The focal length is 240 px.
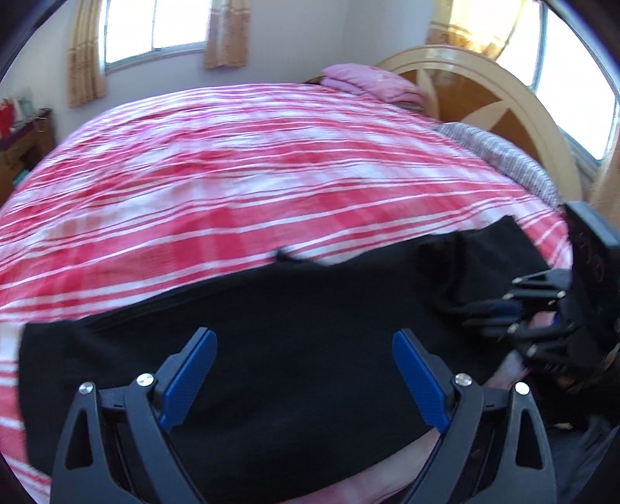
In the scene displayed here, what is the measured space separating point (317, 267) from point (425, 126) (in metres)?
0.922

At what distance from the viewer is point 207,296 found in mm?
153

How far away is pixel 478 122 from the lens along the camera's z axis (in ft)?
2.706

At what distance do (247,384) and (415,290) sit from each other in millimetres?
153

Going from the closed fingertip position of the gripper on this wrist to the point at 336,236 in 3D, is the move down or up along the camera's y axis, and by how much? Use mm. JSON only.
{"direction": "up", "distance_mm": 62}

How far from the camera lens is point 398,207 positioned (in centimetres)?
27.6

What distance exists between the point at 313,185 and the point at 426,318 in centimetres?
20.8

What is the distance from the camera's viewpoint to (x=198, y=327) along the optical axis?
0.142 m

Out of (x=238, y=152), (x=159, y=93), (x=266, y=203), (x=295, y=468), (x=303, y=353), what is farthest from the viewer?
(x=159, y=93)

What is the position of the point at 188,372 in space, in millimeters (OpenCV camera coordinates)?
(-44, 42, 77)

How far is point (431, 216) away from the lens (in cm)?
28.0

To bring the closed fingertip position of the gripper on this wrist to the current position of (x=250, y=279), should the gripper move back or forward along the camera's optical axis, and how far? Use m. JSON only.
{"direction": "forward", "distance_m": 0.036}

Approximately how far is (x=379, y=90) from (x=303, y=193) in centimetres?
112.3

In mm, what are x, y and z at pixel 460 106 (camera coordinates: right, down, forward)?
(877, -879, 885)

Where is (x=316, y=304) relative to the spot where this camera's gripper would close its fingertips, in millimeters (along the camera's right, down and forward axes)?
(10, -6, 38)

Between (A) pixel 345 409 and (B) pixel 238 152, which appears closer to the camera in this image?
(A) pixel 345 409

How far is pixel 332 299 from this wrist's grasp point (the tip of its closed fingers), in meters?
0.049

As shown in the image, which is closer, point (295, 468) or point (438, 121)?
point (295, 468)

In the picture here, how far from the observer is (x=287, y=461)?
0.322 feet

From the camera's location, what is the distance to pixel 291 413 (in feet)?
0.394

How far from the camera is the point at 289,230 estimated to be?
23.2 centimetres

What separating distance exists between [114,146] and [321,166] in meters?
0.466

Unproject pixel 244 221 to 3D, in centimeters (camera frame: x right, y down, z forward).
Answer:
(-5.9, -4.3, 23.2)

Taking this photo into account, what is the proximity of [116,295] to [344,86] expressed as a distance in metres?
1.474

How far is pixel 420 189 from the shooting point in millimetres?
328

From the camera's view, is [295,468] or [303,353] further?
[303,353]

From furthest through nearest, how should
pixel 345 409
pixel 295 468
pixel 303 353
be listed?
1. pixel 303 353
2. pixel 345 409
3. pixel 295 468
